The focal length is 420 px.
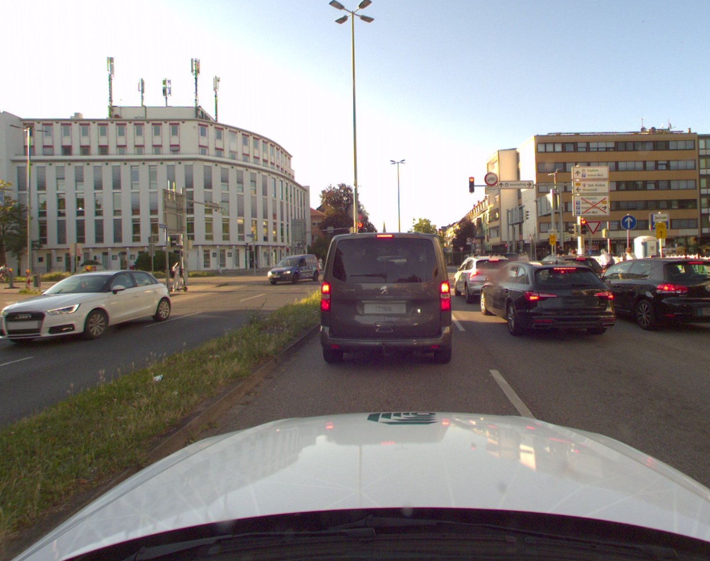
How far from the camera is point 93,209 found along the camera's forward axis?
60041 millimetres

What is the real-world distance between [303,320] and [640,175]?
6440 centimetres

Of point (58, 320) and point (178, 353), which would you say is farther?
point (58, 320)

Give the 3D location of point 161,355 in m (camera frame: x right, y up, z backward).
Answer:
(-3.09, -1.18, -7.21)

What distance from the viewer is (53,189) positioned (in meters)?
59.8

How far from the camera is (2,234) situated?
5628 cm

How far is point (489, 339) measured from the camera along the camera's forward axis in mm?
7476

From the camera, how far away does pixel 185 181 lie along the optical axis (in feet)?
195

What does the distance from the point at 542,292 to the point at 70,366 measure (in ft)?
25.1

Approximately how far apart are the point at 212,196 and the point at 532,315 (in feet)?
195

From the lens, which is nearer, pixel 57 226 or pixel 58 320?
pixel 58 320

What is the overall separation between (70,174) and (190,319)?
198 ft

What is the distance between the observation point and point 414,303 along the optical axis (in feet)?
18.3

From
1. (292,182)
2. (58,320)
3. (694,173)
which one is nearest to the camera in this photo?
(58,320)

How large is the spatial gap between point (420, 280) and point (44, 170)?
7002 cm

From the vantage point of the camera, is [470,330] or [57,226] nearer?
[470,330]

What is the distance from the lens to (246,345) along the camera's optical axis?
21.7ft

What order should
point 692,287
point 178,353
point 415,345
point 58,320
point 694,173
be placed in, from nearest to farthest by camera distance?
point 415,345 < point 178,353 < point 692,287 < point 58,320 < point 694,173

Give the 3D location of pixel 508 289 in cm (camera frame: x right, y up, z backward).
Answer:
(311, -17, -816)

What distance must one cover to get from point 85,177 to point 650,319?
223ft

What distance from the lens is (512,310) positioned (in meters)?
7.90

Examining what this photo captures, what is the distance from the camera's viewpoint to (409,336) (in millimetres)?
5544

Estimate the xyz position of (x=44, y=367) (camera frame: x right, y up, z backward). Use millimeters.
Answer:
(-4592, -1268, -6850)
